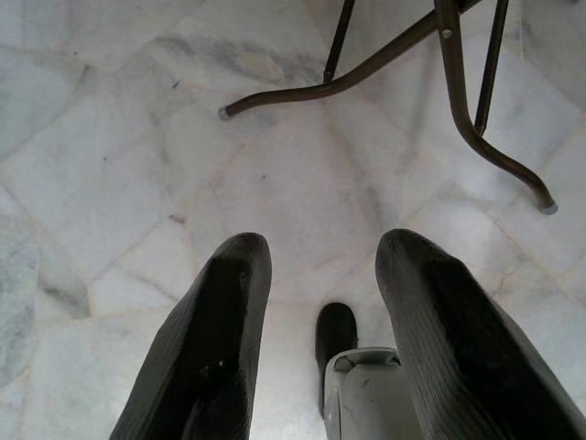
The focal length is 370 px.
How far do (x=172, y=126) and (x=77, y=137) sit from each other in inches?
7.37

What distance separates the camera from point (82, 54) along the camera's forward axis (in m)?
0.754

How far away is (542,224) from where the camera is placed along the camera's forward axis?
668mm

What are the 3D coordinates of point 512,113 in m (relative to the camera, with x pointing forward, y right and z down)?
(0.700, 0.405, -0.198)

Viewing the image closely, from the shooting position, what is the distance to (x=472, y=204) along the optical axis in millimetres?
674

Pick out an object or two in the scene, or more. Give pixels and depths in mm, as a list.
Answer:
- floor (137, 137): 707 mm

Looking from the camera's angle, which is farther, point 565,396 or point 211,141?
point 211,141

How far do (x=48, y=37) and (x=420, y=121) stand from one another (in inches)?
30.57

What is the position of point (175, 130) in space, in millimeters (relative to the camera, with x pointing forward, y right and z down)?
(706, -231, -166)

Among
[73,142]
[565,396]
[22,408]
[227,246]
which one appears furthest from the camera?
[73,142]

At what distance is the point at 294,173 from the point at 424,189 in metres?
0.238

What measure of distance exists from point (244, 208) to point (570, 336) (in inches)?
23.78

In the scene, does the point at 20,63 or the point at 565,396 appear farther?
the point at 20,63

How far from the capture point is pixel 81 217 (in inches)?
26.73

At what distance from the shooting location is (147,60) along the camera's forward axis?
0.740 meters

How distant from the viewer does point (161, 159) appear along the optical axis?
69.6cm

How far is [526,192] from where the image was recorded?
2.228ft

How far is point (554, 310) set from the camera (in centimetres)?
64.0
